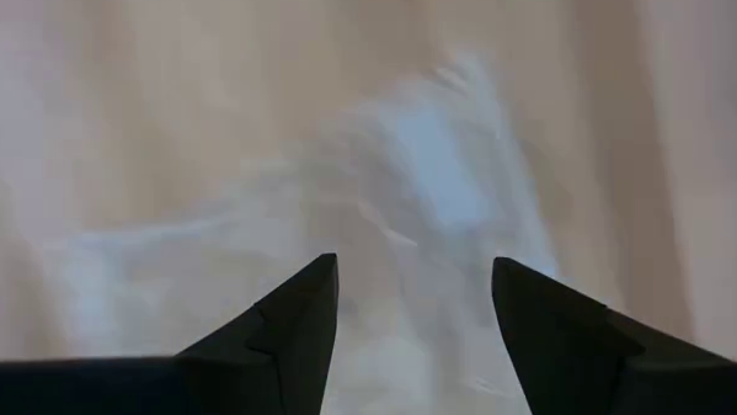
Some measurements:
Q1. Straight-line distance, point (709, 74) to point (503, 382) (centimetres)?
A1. Around 16.3cm, point to point.

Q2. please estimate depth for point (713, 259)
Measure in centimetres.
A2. Approximately 17.2cm.

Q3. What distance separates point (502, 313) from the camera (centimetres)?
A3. It's roughly 9.5cm from the lens.

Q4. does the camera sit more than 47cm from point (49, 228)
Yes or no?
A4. no

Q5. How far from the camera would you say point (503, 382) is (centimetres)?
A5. It's 19.0cm away.

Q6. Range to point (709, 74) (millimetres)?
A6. That's 161mm.

